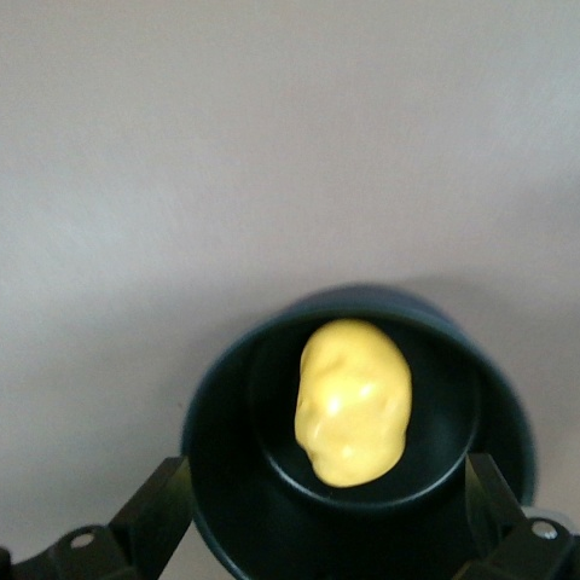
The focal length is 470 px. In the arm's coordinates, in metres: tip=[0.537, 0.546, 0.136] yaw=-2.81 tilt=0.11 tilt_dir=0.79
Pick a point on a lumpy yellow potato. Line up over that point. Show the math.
Lumpy yellow potato: at (352, 416)
Spot straight below the gripper: (350, 385)
Error right in the image: about 0.001 m
Error up in the image: about -0.016 m
Image right, in the arm's axes = (cos(yaw), sin(yaw)) = (cos(-2.81), sin(-2.81)) = (-0.946, -0.326)
Image up, in the arm's axes = (-sin(yaw), cos(yaw)) = (0.326, -0.946)
Move = error right * image right + error up * image up = 0.001 * (-0.946, -0.326) + (-0.016) * (0.326, -0.946) = (-0.006, 0.015) m
Target = tip + move = (0.537, 0.546) + (-0.006, 0.015) = (0.531, 0.561) m
Distance to move = sqrt((-0.006)^2 + 0.015^2) = 0.016 m
Lined up before moving (within 0.02 m)? 0.016 < 0.02, so yes
